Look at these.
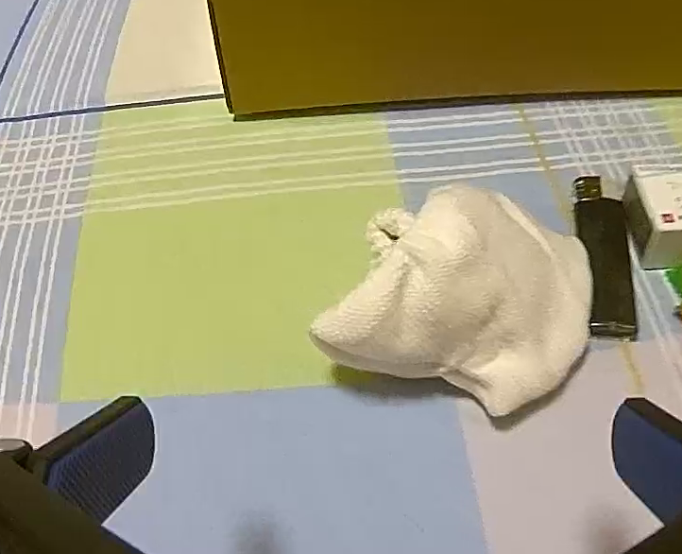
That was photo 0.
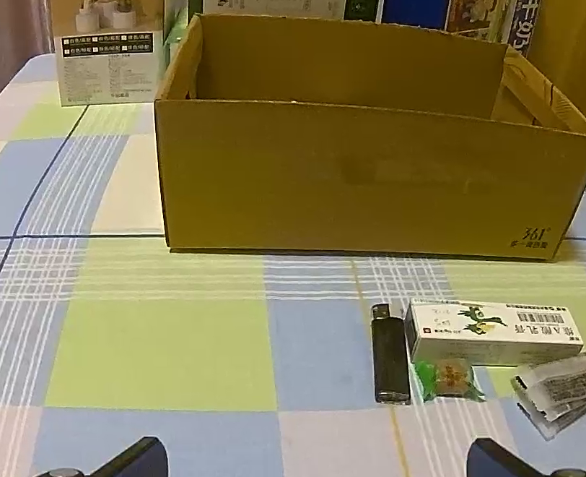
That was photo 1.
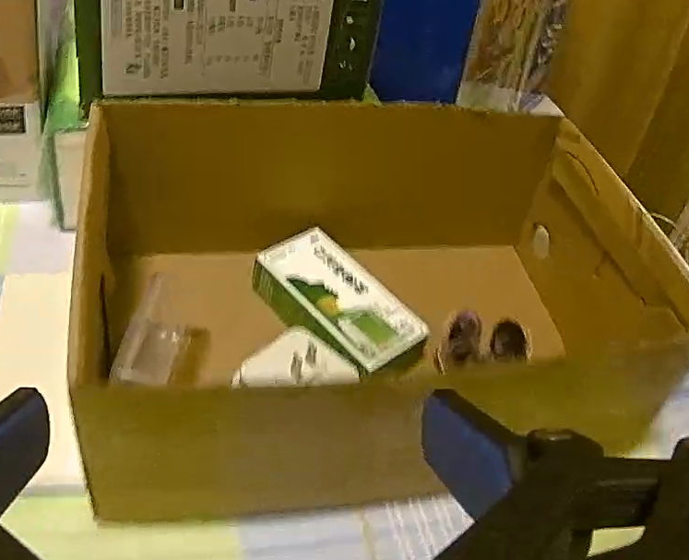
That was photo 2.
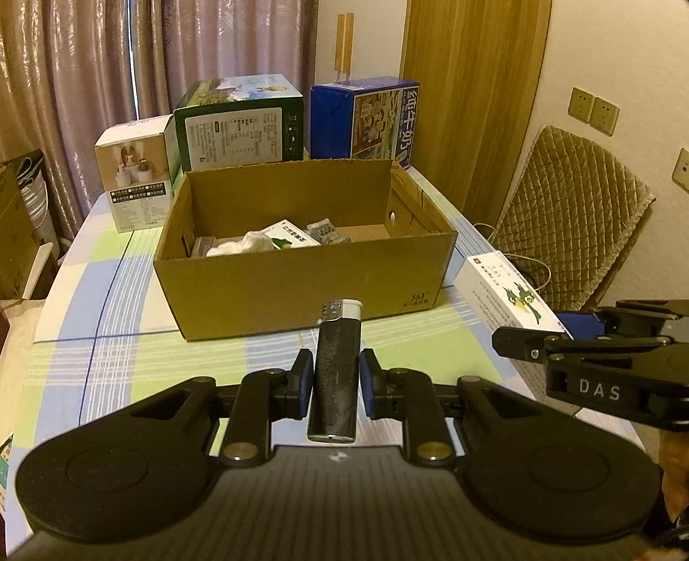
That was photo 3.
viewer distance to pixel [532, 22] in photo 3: 630 millimeters
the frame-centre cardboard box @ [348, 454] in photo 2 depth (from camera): 327 millimeters
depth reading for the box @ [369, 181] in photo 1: 392 millimeters
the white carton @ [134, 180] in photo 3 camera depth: 473 millimeters
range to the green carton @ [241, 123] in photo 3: 449 millimeters
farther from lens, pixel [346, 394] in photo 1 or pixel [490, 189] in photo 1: pixel [490, 189] in photo 1
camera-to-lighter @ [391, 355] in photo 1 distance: 347 millimeters
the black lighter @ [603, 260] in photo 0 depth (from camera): 277 millimeters
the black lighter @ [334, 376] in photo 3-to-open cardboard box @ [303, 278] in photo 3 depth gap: 203 millimeters
